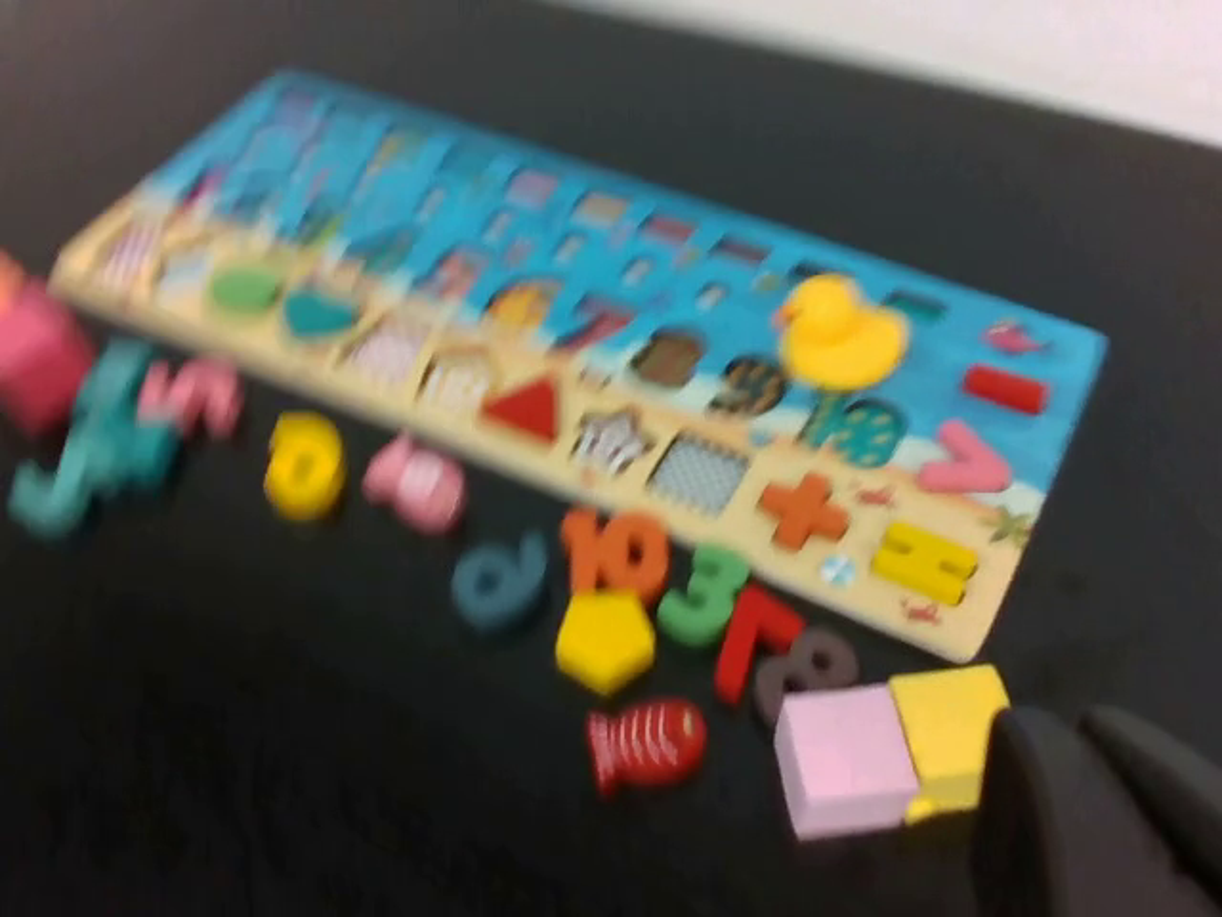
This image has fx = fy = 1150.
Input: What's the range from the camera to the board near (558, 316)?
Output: around 52.9 centimeters
